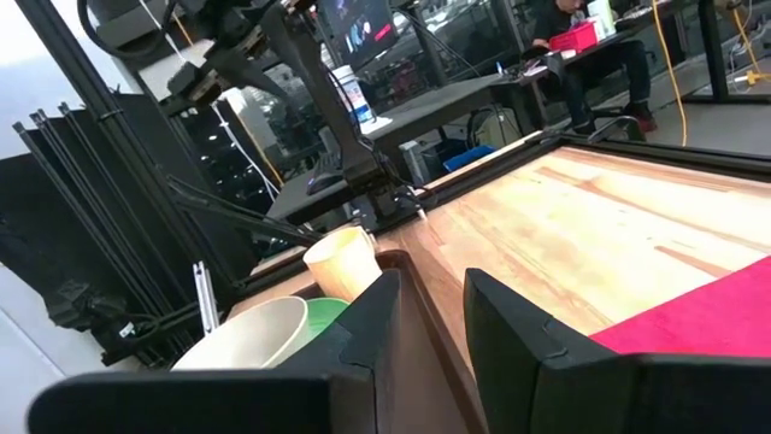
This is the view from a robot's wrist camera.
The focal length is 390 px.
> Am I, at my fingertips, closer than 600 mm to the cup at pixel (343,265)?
yes
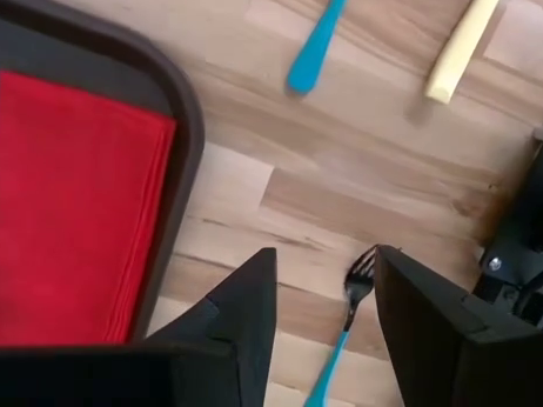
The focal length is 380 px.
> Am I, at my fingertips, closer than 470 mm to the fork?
yes
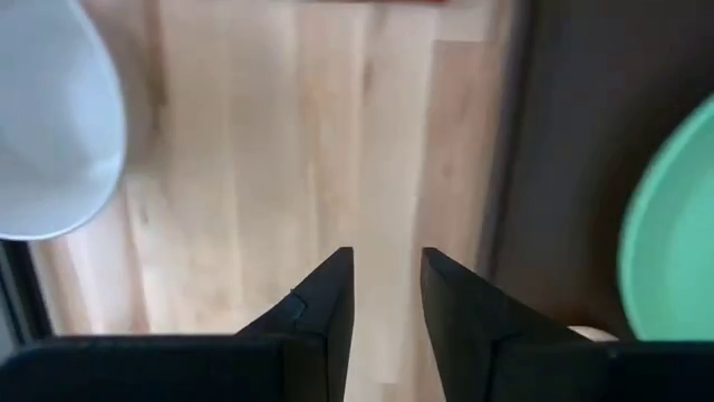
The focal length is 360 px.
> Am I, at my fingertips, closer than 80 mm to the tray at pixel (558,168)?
no
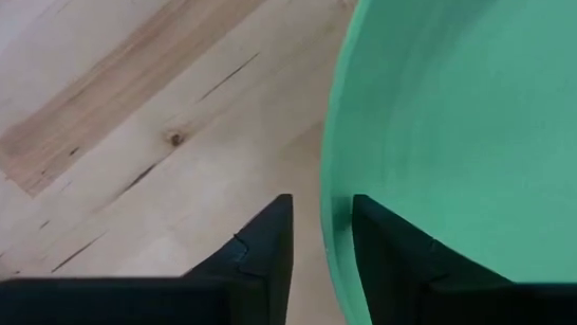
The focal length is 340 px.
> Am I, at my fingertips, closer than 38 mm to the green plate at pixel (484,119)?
no
